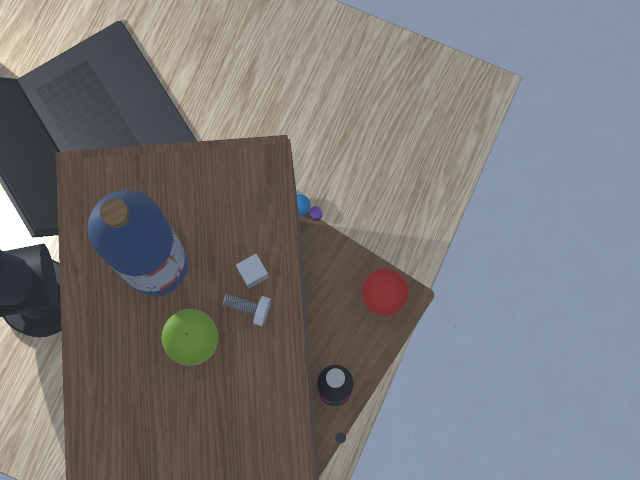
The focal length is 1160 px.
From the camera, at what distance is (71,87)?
85.38 inches

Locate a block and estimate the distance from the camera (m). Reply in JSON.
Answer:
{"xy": [252, 271], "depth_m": 1.525}

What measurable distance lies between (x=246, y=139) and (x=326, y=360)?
1.988ft

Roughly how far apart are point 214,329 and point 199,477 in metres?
0.194

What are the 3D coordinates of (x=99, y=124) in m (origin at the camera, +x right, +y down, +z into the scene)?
(-0.410, -0.215, 2.153)

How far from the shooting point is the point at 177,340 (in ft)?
4.832

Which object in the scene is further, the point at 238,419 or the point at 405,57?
the point at 405,57

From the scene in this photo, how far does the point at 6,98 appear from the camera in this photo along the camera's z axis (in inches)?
82.84

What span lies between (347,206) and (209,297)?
629mm

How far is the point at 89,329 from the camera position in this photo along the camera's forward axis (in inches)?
60.74

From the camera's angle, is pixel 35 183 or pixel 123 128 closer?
pixel 35 183

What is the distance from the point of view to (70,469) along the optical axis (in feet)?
4.940

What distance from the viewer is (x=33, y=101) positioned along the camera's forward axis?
216.5cm

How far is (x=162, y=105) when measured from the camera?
2161 millimetres

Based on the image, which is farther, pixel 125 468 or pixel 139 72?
pixel 139 72

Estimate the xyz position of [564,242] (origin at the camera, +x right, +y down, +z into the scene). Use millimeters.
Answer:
(594, 6, 2818)

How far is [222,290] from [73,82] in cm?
79.0

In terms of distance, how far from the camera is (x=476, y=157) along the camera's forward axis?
84.56 inches
